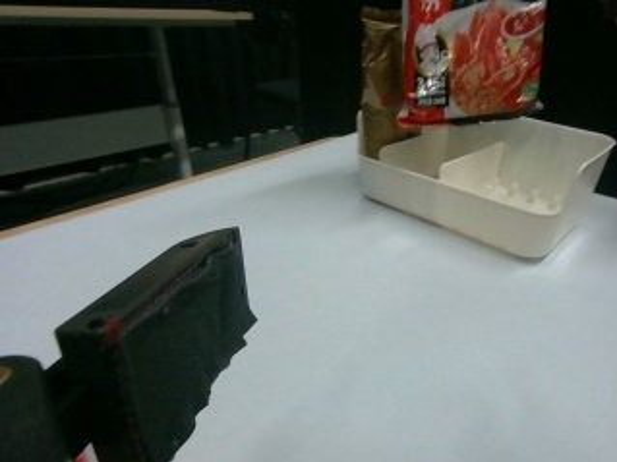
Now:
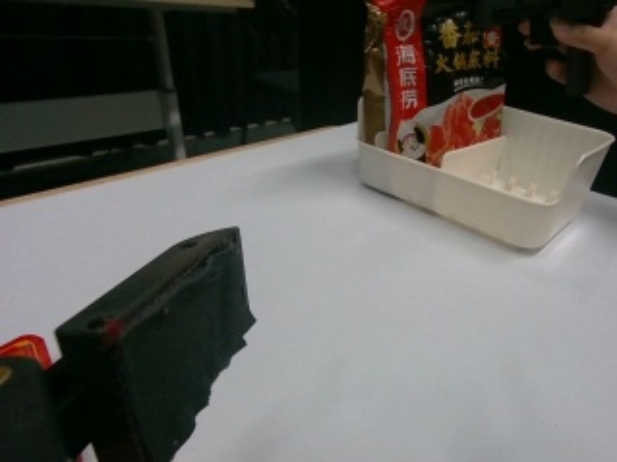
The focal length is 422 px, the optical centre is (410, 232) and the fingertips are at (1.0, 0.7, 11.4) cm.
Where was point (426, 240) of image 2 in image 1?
[429, 252]
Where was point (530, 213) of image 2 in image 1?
[532, 223]
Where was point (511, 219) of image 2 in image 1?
[513, 229]
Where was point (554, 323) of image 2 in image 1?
[559, 334]
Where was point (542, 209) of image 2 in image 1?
[544, 219]
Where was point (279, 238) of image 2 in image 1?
[284, 254]
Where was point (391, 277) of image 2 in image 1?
[395, 291]
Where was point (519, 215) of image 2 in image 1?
[521, 225]
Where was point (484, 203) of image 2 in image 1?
[485, 214]
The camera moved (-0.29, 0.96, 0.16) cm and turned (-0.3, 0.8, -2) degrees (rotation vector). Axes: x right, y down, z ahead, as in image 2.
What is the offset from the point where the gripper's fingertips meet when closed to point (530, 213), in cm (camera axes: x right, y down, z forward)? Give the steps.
Same point in image 1: (532, 223)
Lens distortion: small
Corrected for the turn = (532, 223) rotated by (0.3, -0.8, 2) degrees = (526, 225)
Disparity in y = 225 - 213 = 12 px
Pixels from centre = 225 - 232 = -7 px
Depth = (focal length · move down - pixels from centre · move ahead) / disparity = (422 · 0.96 - (-7) · 0.16) / 12 = (405.12 - (-1.12)) / 12 = 406.24 / 12 = 33.9 cm
Right of the camera = (x - centre x) · depth / focal length = (530 - 410) · 33.9 / 422 = 9.6 cm
Down from the camera = (y - centre y) · depth / focal length = (213 - 232) · 33.9 / 422 = -1.5 cm
From the fingertips = (right, down, depth) - fingertips = (9.6, -1.5, 33.9) - (1.0, 0.7, 11.4) = (8.6, -2.2, 22.5) cm
Between the fingers? no
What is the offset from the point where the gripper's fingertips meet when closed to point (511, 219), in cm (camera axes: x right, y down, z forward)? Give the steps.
Same point in image 1: (513, 229)
Lens distortion: small, but the parallax is too slight for a reliable depth
Depth by eye ≈ 36.0 cm
Right of the camera = (x - centre x) · depth / focal length = (511 - 410) · 36.0 / 422 = 8.6 cm
Down from the camera = (y - centre y) · depth / focal length = (219 - 232) · 36.0 / 422 = -1.1 cm
From the fingertips = (right, down, depth) - fingertips = (8.6, -1.1, 36.0) - (1.0, 0.7, 11.4) = (7.6, -1.8, 24.6) cm
Between the fingers? no
